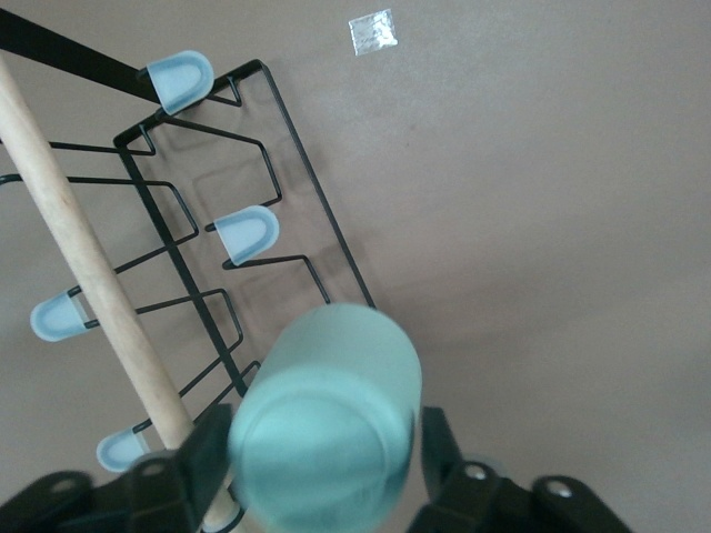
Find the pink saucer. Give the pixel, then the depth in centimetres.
I can't answer that: there isn't a pink saucer in the photo.
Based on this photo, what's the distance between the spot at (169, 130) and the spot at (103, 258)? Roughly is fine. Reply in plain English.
I get 20 centimetres.
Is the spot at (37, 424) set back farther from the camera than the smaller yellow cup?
No smaller yellow cup in view, so I can't say.
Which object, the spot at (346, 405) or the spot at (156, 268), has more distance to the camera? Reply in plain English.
The spot at (156, 268) is farther.
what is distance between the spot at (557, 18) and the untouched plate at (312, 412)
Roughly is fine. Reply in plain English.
I can't tell, because I don't see any untouched plate.
